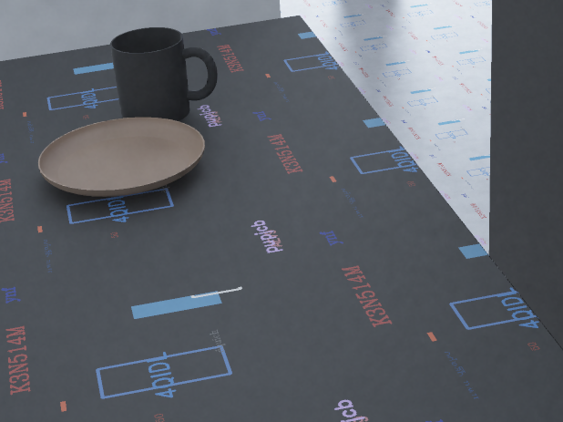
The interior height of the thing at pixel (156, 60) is 0.074 m.
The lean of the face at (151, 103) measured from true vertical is 1°.
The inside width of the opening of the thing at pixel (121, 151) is 0.155 m.
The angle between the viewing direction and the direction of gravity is 62°.
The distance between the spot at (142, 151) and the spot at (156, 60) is 0.095 m.
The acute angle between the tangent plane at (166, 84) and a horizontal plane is 89°.
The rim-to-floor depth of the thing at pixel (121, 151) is 0.013 m.
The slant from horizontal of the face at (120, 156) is 0°.
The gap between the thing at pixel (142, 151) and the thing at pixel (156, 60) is 0.012 m.
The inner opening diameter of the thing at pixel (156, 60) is 0.071 m.
